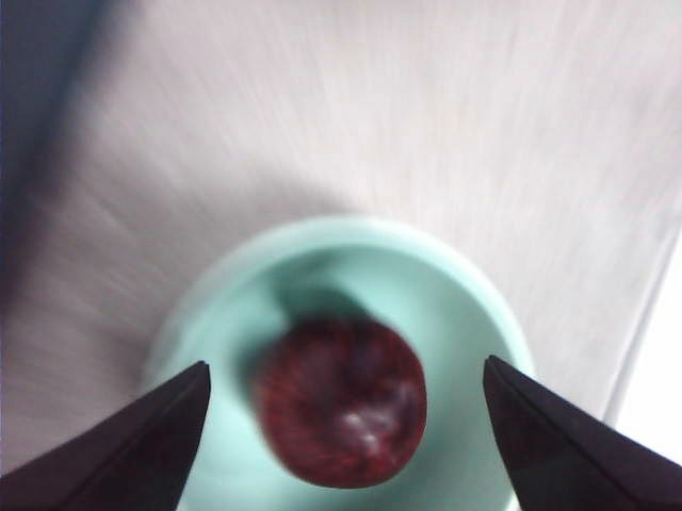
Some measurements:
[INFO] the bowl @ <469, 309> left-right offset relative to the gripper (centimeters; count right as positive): 4.0
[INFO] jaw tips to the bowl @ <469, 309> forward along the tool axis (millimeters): 45
